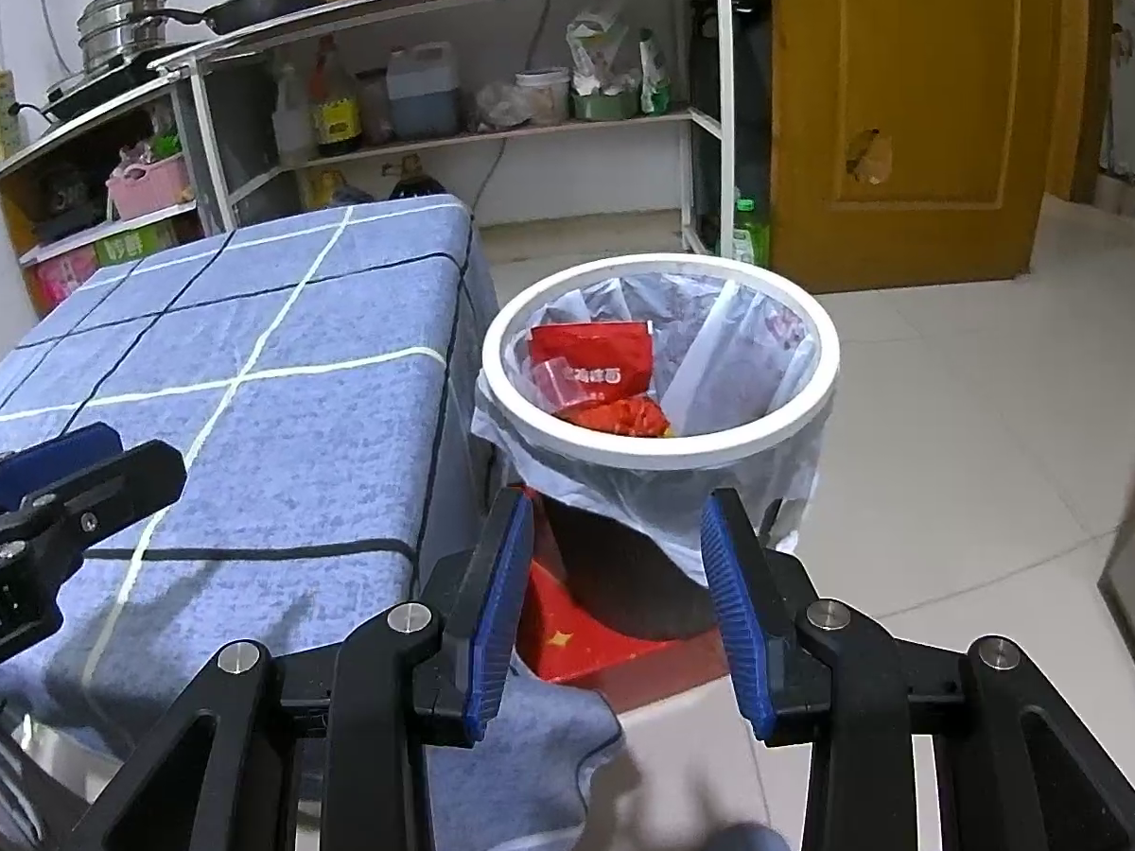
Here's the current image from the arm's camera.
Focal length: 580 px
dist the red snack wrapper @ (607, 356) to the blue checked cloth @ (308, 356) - 21.7 centimetres
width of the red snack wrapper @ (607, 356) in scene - 8.0 centimetres
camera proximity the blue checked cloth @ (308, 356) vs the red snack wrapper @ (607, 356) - The blue checked cloth
